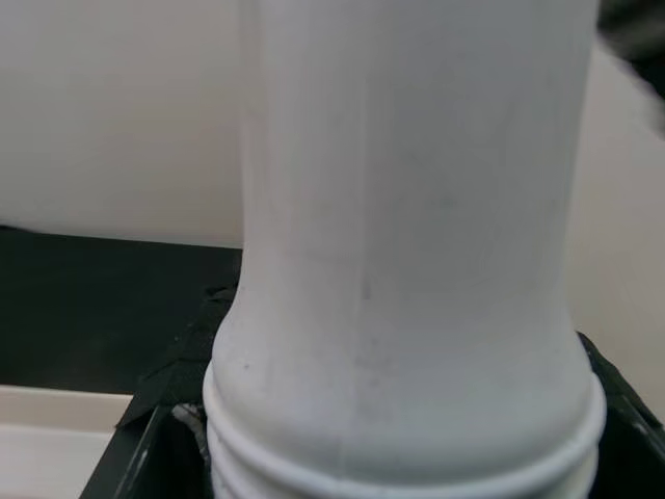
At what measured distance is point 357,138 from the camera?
5.5 centimetres

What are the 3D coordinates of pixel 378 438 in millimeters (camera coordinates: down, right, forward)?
(25, 6, 55)

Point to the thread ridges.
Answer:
(405, 457)

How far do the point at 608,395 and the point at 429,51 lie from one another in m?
0.057

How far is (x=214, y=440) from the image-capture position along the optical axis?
2.38 inches

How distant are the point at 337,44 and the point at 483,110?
20 mm

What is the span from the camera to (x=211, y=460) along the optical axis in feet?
0.200

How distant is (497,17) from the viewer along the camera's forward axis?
0.051m

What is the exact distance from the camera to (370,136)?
0.054 m

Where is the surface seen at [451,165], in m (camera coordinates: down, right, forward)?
(-0.011, 0.016, 0.055)

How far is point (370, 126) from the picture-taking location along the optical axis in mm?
54

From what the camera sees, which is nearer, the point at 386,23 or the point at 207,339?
the point at 386,23

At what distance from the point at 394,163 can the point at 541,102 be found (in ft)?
0.077

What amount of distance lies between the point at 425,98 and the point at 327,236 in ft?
0.072

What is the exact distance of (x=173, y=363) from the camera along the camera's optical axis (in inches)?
2.62

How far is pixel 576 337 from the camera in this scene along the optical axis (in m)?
0.072
